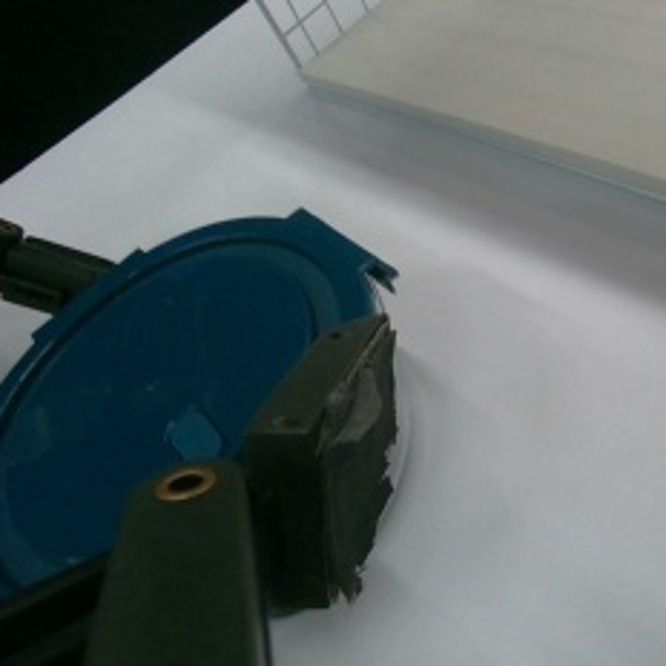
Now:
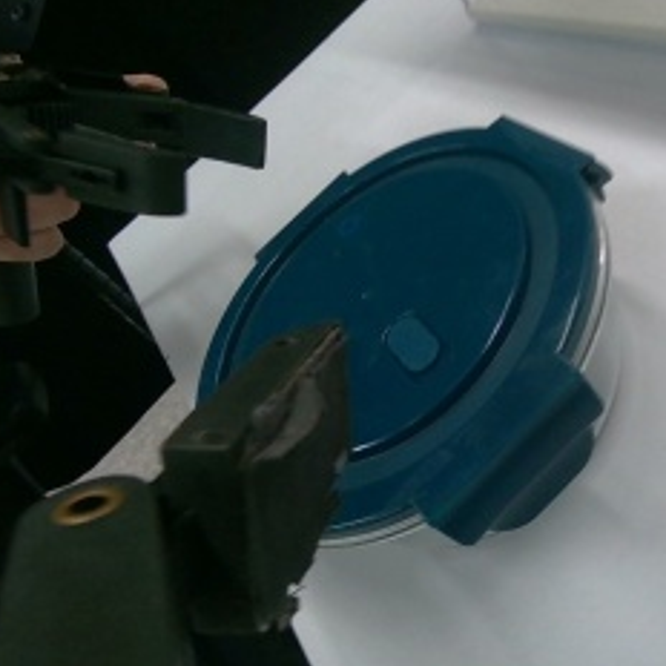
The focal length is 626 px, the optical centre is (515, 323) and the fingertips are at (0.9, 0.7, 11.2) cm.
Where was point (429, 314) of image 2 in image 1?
[213, 410]
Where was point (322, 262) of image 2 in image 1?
[109, 351]
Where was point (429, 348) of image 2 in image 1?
[211, 445]
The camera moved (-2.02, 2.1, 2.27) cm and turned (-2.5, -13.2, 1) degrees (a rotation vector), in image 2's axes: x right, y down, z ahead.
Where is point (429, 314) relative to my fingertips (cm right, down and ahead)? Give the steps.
Same point in image 1: (213, 410)
Lens distortion: small
Corrected for the turn = (213, 410) rotated by (2.5, 13.2, -1) degrees = (378, 380)
Parallax in y = 380 - 314 = 66 px
Pixels from centre = 380 - 323 = 57 px
Depth = (focal length * move down - pixels from centre * move ahead) / parallax = (626 * 2.1 - 57 * 2.27) / 66 = (1314.6 - 129.39) / 66 = 1185.21 / 66 = 18.0 cm
Right of the camera = (x - centre x) * depth / focal length = (429 - 515) * 18.0 / 626 = -2.5 cm
Down from the camera = (y - centre y) * depth / focal length = (314 - 323) * 18.0 / 626 = -0.3 cm
From the fingertips = (right, down, depth) - fingertips = (-2.5, -0.3, 18.0) - (0.9, 0.7, 11.2) = (-3.4, -1.0, 6.8) cm
Would closing now pinch that exact spot? no
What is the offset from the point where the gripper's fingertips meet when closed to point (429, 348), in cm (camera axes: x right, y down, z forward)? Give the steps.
Same point in image 1: (211, 445)
Lens distortion: small
Corrected for the turn = (211, 445) rotated by (2.5, 13.2, -1) degrees = (377, 412)
Parallax in y = 412 - 348 = 64 px
Pixels from centre = 412 - 323 = 89 px
Depth = (focal length * move down - pixels from centre * move ahead) / parallax = (626 * 2.1 - 89 * 2.27) / 64 = (1314.6 - 202.03) / 64 = 1112.57 / 64 = 17.4 cm
Right of the camera = (x - centre x) * depth / focal length = (429 - 515) * 17.4 / 626 = -2.4 cm
Down from the camera = (y - centre y) * depth / focal length = (348 - 323) * 17.4 / 626 = 0.7 cm
From the fingertips = (right, down, depth) - fingertips = (-2.4, 0.7, 17.4) - (0.9, 0.7, 11.2) = (-3.3, 0.0, 6.2) cm
Would closing now pinch that exact spot? no
